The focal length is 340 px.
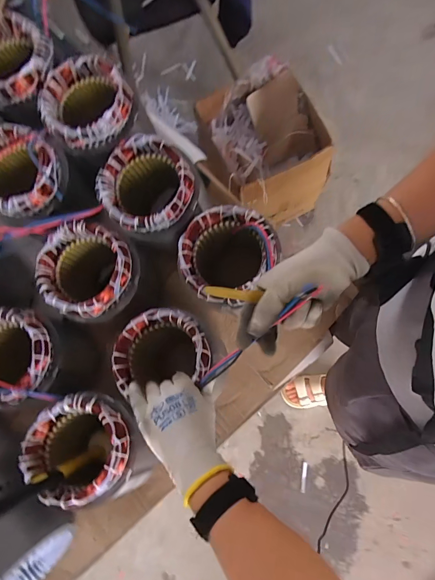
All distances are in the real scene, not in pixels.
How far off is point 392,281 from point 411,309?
1.58 inches

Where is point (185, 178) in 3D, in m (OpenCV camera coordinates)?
(-0.043, -0.159, 0.534)

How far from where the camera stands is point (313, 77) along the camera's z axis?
1.69 m

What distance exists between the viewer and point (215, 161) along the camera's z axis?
1.32m

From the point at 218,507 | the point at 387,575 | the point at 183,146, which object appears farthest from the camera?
the point at 387,575

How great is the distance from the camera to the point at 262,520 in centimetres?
28.1

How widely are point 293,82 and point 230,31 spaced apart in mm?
490

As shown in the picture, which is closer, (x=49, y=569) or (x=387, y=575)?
(x=49, y=569)

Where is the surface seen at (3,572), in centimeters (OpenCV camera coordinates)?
(-27.3, 36.6, 41.3)

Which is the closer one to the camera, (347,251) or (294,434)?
(347,251)

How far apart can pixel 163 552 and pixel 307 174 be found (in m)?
1.51

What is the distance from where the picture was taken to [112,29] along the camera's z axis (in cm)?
155.7

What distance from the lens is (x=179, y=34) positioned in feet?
5.61

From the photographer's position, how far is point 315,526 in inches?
43.89

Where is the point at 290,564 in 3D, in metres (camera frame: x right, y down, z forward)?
(0.058, 0.215, 0.234)

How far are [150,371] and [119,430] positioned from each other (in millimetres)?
149

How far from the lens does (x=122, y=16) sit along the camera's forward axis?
135.1 centimetres

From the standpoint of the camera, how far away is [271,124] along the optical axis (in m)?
1.31

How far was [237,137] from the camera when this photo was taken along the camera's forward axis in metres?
1.35

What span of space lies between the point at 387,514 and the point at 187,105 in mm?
1962

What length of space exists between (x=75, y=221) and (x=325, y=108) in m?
1.48

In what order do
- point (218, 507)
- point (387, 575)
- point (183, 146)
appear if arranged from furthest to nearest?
point (387, 575) → point (183, 146) → point (218, 507)

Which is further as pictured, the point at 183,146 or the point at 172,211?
the point at 183,146
